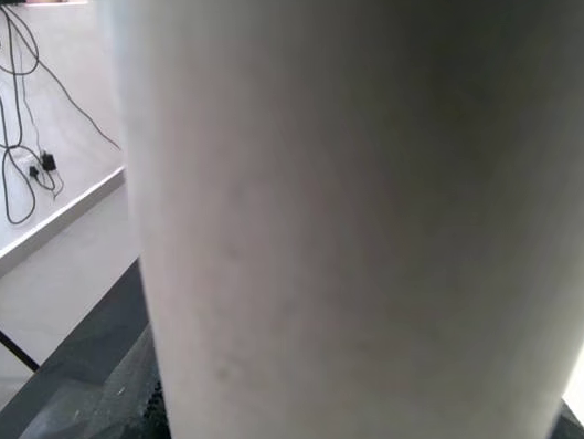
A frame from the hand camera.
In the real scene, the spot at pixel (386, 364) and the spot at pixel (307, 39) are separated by 36 millimeters, point to point.
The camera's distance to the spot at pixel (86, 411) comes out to 188 millimeters.
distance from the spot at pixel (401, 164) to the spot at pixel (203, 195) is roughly 20 millimeters
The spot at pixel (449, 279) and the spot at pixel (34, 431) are 199 millimeters apart.
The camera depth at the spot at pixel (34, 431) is 179 millimeters.
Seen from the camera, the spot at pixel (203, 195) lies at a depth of 47 millimeters.
